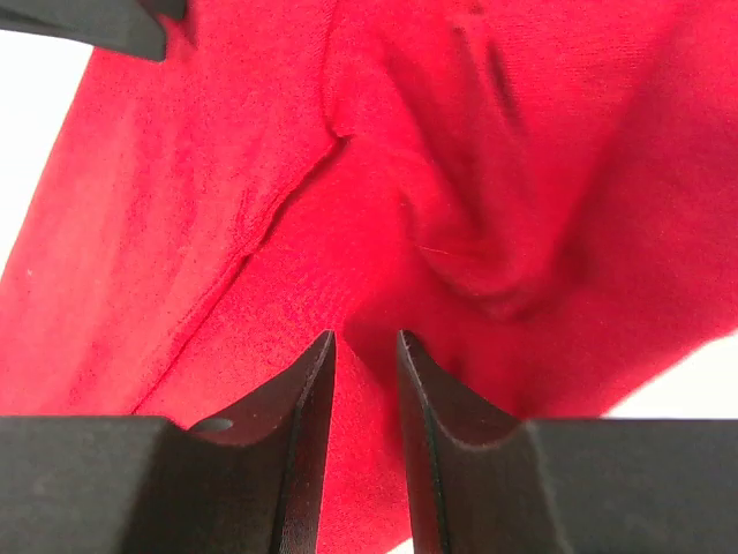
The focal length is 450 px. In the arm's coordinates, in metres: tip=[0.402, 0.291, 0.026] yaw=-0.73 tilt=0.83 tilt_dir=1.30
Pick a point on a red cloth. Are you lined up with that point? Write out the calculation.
Red cloth: at (498, 179)
Where the gripper would land if lowered vertically: (369, 338)
Offset right in the image ≈ 0.040 m
Offset up in the image ≈ 0.051 m
Image right, in the arm's axes = (cos(yaw), sin(yaw)) = (cos(-0.73), sin(-0.73)) = (0.745, -0.667)
Image up, in the arm's axes = (-sin(yaw), cos(yaw)) = (0.667, 0.745)
Move = offset right × image right + offset up × image up = 0.040 × (0.745, -0.667) + 0.051 × (0.667, 0.745) = (0.064, 0.011) m
Target = tip + move = (0.402, 0.291) + (0.064, 0.011) = (0.466, 0.302) m
Length of the move = √(0.064² + 0.011²) = 0.065 m
Lined up (within 0.02 m)? 0.065 ≥ 0.02, so no
